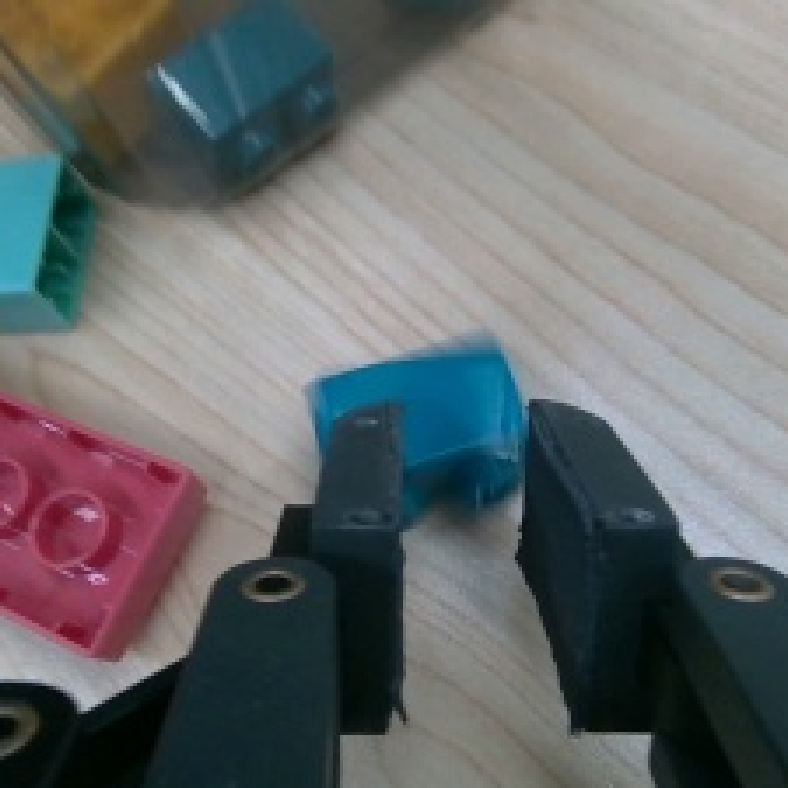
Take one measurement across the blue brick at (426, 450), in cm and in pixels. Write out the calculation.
Physical span ≈ 2.2 cm
Edge pixels: (406, 359), (438, 503)
Apparent span = sqrt((438 - 406)^2 + (503 - 359)^2) = 148 px
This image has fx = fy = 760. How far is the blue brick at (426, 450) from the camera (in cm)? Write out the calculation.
Distance = focal length * physical span / apparent span = 760 * 2.2 / 148 = 11.3 cm
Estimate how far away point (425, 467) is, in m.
0.103
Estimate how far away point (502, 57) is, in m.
0.166
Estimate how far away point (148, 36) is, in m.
0.121
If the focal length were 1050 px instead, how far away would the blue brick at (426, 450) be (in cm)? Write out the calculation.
Distance = focal length * physical span / apparent span = 1050 * 2.2 / 148 = 15.6 cm
